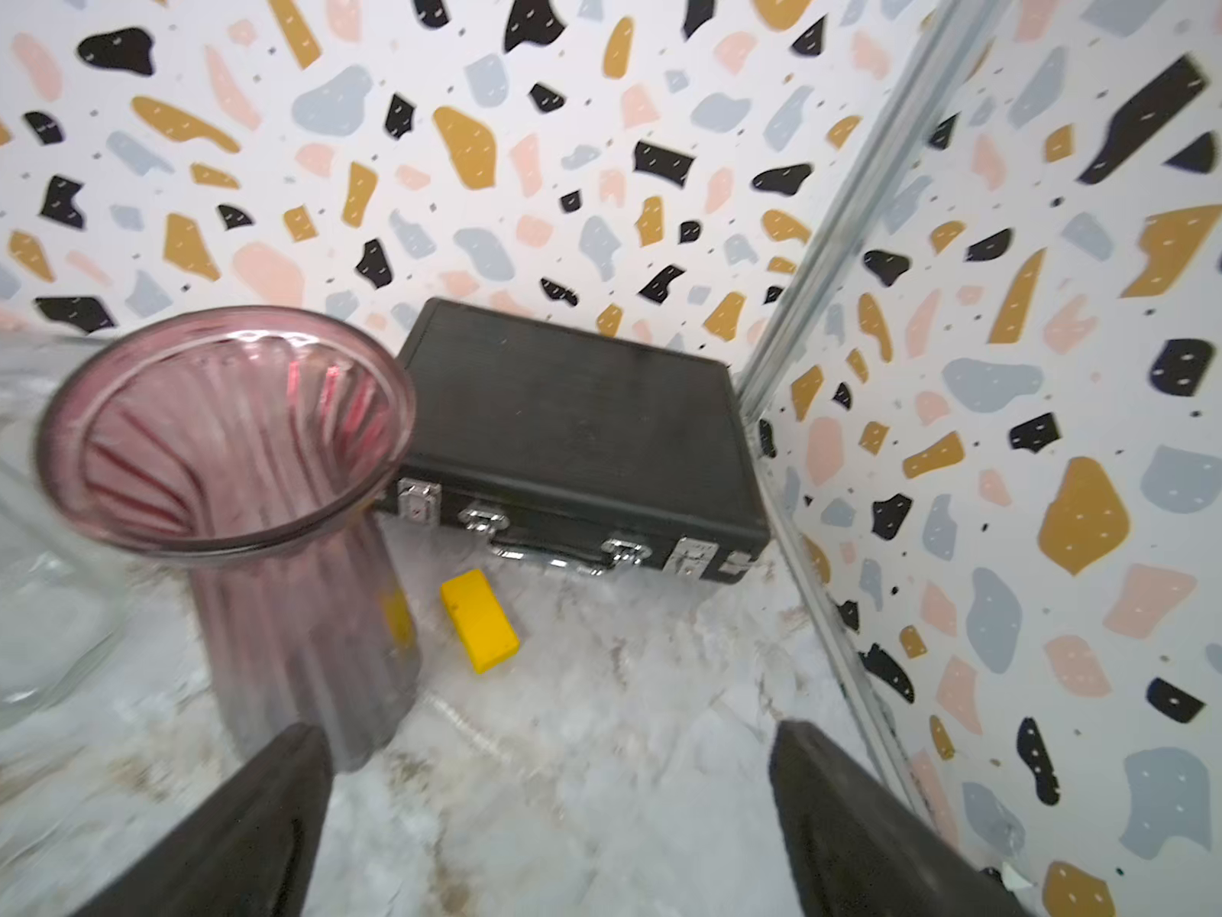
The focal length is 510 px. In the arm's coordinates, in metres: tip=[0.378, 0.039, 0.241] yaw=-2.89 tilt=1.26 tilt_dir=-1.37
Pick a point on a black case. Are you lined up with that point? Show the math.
Black case: pixel (577, 437)
Where the gripper would land if lowered vertically: (480, 912)
Offset right in the image ≈ 0.038 m
Offset up in the image ≈ 0.249 m
Image right, in the arm's axes = (cos(yaw), sin(yaw)) = (cos(-2.89), sin(-2.89)) = (-0.969, -0.249)
Image up, in the arm's axes = (-sin(yaw), cos(yaw)) = (0.249, -0.969)
Move = offset right * image right + offset up * image up = 0.038 * (-0.969, -0.249) + 0.249 * (0.249, -0.969) = (0.025, -0.251) m
Goal = tip + move = (0.378, 0.039) + (0.025, -0.251) = (0.403, -0.212) m
Distance to move = sqrt(0.025^2 + (-0.251)^2) = 0.252 m
Lined up (within 0.02 m)? 0.252 >= 0.02, so no
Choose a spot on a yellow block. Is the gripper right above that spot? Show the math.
Yellow block: pixel (490, 641)
Where the gripper would land if lowered vertically: (480, 912)
Offset right in the image ≈ -0.009 m
Offset up in the image ≈ 0.123 m
Image right, in the arm's axes = (cos(yaw), sin(yaw)) = (cos(-2.89), sin(-2.89)) = (-0.969, -0.249)
Image up, in the arm's axes = (-sin(yaw), cos(yaw)) = (0.249, -0.969)
Move = offset right * image right + offset up * image up = -0.009 * (-0.969, -0.249) + 0.123 * (0.249, -0.969) = (0.039, -0.117) m
Goal = tip + move = (0.378, 0.039) + (0.039, -0.117) = (0.417, -0.078) m
Distance to move = sqrt(0.039^2 + (-0.117)^2) = 0.123 m
Lined up (within 0.02 m)? 0.123 >= 0.02, so no
